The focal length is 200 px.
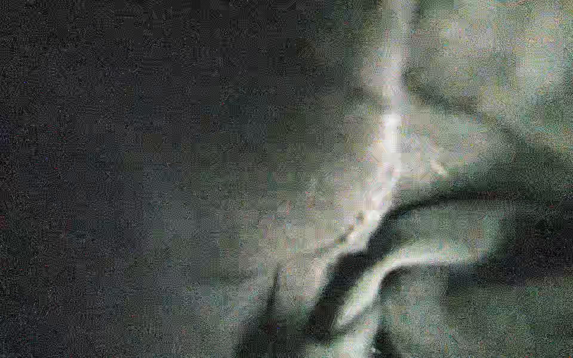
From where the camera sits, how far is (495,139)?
0.168ft

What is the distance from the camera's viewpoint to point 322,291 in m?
0.067

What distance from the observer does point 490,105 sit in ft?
0.160

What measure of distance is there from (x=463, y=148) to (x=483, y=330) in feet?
0.157

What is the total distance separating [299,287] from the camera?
62mm

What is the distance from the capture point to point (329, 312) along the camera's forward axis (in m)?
0.069

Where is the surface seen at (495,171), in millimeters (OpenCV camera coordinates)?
(56, -1, 54)

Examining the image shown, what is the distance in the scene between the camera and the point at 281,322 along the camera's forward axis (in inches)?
2.40

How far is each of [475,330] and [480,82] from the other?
0.208 ft

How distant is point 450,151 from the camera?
55 millimetres

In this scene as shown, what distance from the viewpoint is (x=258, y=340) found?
0.057 m

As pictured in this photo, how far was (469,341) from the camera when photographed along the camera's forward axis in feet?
0.189

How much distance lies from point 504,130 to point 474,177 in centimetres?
1.2

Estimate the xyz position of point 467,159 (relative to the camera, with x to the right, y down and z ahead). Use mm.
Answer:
(50, -4, 54)

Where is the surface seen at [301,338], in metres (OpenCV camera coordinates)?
(0.005, 0.048, 0.063)

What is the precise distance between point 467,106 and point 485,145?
11mm
